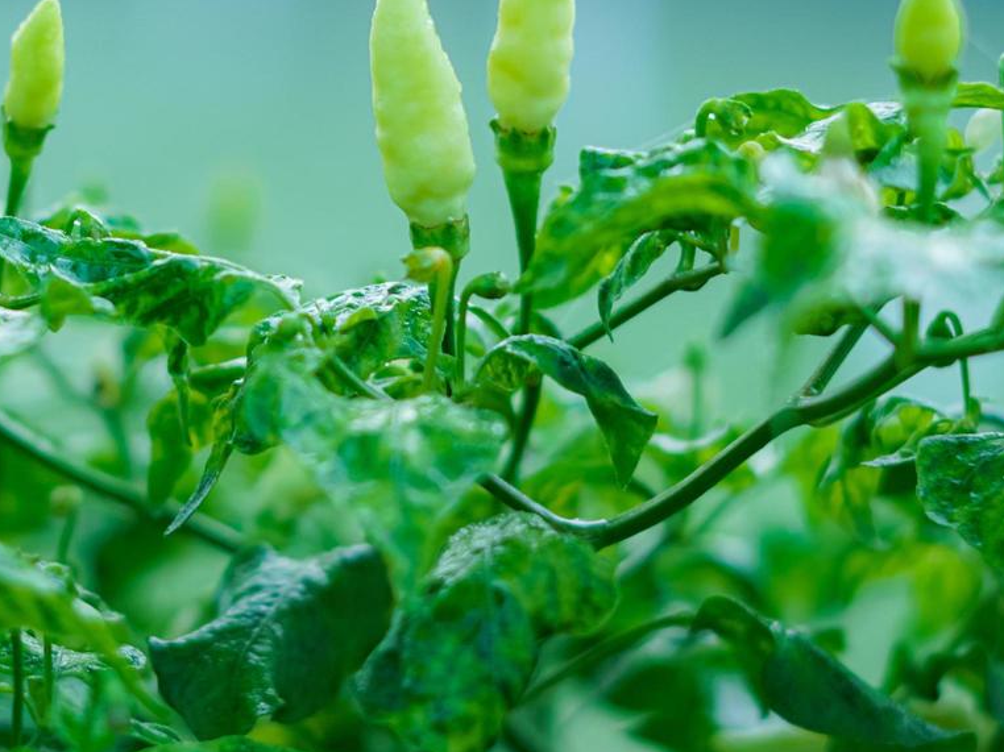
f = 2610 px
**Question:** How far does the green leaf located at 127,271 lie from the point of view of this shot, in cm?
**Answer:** 25.3 cm

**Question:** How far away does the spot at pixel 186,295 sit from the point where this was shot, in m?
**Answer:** 0.250 m

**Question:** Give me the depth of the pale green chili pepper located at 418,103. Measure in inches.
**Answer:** 10.6 in

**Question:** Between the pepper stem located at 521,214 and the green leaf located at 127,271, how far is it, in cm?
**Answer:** 4.7 cm

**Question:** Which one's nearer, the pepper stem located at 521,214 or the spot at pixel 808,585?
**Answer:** The pepper stem located at 521,214

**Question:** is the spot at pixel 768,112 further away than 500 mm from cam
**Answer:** No

